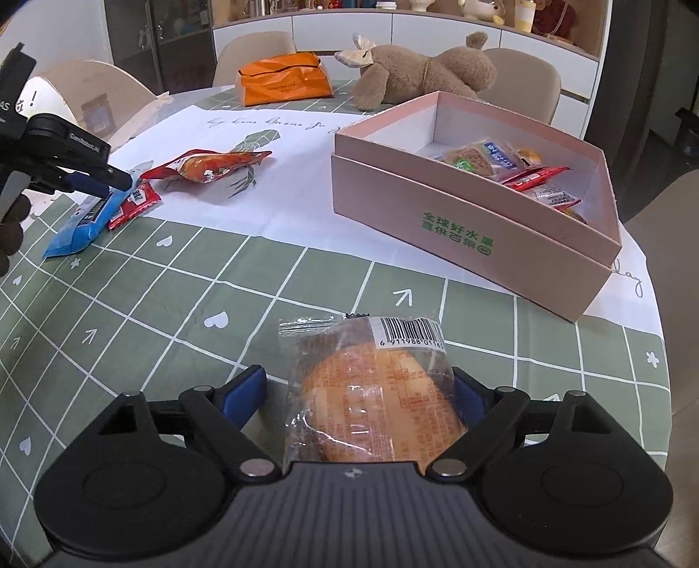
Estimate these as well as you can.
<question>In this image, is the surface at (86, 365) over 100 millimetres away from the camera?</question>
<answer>Yes.</answer>
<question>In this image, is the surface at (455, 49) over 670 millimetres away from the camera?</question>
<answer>No.</answer>
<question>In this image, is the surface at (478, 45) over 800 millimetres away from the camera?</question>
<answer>No.</answer>
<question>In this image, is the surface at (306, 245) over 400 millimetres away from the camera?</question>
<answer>No.</answer>
